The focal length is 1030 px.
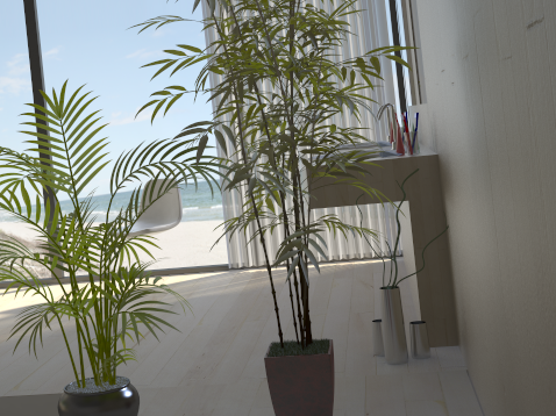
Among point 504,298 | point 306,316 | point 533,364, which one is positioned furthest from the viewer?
point 306,316

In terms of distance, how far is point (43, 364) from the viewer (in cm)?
460

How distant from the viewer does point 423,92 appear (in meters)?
4.80

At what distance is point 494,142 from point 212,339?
278 centimetres

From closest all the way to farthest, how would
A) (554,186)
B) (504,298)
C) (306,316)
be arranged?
(554,186) < (504,298) < (306,316)

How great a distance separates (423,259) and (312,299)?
5.29 ft

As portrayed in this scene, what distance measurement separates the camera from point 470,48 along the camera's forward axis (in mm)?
2515

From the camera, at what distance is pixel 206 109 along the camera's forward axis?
17.2 m

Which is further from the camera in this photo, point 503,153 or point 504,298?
point 504,298

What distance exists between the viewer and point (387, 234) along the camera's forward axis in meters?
6.76

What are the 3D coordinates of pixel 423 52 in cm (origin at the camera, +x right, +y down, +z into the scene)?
(61, -66, 439)

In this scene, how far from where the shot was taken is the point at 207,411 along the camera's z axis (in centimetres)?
363

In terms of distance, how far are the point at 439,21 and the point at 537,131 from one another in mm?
1799

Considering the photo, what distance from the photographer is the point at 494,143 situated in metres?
2.25

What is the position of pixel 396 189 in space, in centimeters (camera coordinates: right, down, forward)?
(47, -8, 425)

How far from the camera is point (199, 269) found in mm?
6995

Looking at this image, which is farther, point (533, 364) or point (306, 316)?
point (306, 316)

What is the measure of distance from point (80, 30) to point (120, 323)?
12290 mm

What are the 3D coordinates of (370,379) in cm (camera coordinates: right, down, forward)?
(33, 62, 388)

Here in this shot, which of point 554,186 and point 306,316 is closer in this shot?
point 554,186

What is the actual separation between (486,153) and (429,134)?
7.30ft

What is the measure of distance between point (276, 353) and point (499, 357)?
0.76 meters

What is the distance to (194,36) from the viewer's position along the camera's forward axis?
17095 millimetres
